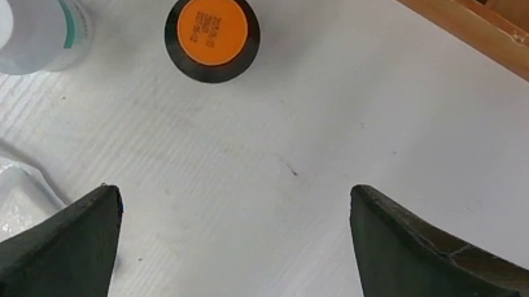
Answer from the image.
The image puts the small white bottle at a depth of 202 mm.
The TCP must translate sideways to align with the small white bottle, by 86 mm to the left.
